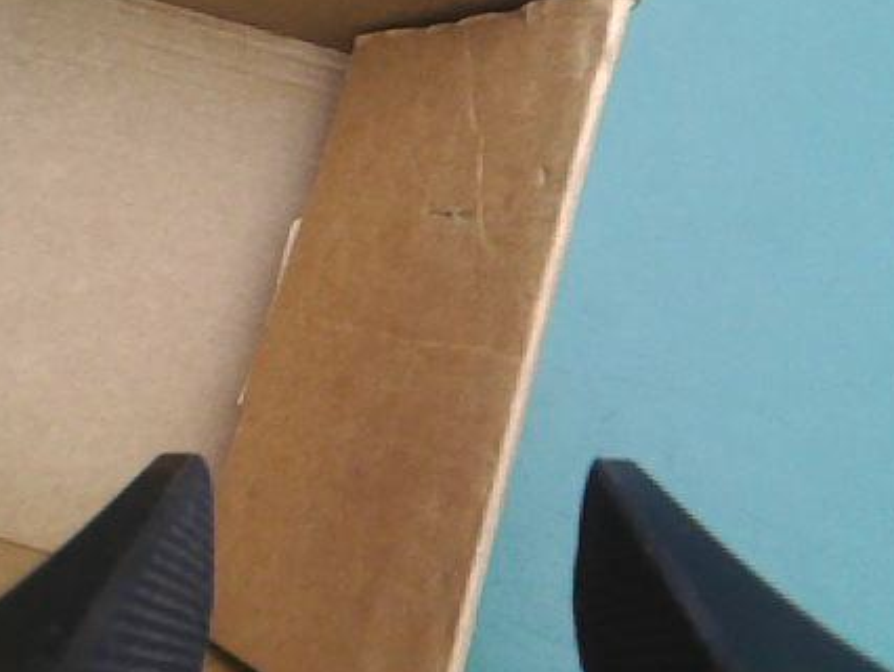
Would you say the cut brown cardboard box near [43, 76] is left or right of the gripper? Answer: The cut brown cardboard box near [43, 76]? left.
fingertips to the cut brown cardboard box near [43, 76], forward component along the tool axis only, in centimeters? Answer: Approx. 22.4 cm.
